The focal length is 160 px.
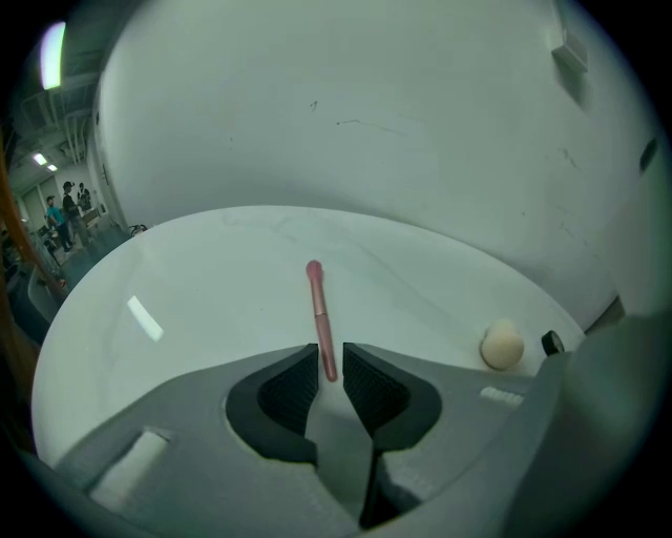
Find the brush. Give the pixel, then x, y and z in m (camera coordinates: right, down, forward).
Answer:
(319, 313), at (-0.014, 0.041, 0.137)

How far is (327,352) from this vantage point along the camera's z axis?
12.1cm

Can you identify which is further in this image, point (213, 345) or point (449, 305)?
point (449, 305)

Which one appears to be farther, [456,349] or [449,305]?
[449,305]

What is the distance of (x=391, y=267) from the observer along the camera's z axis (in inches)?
7.99

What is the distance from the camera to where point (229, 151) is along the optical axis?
339mm

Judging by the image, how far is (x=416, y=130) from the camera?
22.3cm

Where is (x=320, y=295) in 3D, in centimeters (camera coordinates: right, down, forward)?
(-1.4, 2.8, 15.2)

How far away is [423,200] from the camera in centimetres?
29.5

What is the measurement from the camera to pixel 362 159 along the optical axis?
285 millimetres

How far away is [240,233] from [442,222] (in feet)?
1.304

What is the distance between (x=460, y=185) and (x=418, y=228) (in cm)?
12.8

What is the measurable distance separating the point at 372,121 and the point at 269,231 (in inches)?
11.18

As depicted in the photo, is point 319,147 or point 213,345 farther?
point 319,147

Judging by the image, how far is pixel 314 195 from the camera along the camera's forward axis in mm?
360

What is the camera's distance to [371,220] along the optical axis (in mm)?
313

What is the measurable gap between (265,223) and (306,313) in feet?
0.619

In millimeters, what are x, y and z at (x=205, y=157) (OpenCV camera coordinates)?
(-420, -357, 363)
